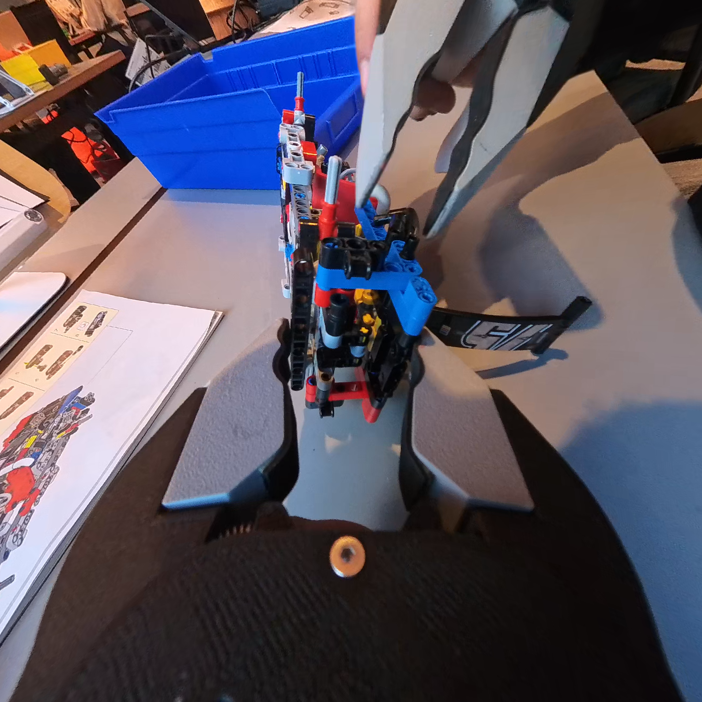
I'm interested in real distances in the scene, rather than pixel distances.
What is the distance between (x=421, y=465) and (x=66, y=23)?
628.9 cm

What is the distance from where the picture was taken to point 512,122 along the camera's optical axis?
0.137m

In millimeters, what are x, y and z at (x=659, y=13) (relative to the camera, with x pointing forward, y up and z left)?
(216, 247, -225)

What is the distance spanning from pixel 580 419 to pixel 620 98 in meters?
1.065

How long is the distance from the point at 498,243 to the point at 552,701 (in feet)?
0.852

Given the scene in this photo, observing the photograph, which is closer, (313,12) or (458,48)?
(458,48)

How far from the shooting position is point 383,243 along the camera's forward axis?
105mm

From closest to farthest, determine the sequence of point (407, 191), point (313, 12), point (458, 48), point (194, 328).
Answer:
point (458, 48), point (194, 328), point (407, 191), point (313, 12)

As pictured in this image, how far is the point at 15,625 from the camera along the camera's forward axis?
159mm

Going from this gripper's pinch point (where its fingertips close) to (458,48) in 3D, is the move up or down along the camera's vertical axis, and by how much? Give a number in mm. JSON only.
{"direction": "up", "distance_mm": 141}

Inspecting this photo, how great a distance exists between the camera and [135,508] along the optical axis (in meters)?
0.061

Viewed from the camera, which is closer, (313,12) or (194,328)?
(194,328)

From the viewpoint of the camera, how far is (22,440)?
0.227 meters

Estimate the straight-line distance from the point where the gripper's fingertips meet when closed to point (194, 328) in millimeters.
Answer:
174

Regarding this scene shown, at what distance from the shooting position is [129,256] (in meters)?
0.363

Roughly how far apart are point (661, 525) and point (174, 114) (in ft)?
1.683

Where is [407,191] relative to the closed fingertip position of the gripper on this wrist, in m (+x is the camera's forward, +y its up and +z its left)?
(0.158, 0.154, -0.060)

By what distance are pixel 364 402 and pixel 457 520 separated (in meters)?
0.093

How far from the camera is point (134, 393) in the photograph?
0.231 m

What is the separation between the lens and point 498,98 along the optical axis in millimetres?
133

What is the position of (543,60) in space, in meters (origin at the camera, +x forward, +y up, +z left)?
(0.131, 0.129, -0.086)

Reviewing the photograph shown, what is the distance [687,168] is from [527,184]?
0.149 m

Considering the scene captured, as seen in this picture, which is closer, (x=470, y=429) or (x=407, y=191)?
(x=470, y=429)

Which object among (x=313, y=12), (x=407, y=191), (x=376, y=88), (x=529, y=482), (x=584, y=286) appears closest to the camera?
(x=529, y=482)

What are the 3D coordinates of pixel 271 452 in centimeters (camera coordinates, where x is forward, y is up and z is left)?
(7.2, -2.5, 1.9)

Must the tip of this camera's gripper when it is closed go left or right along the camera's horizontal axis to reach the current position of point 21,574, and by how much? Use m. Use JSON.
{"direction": "left", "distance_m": 0.189}

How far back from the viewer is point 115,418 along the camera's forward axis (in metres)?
0.220
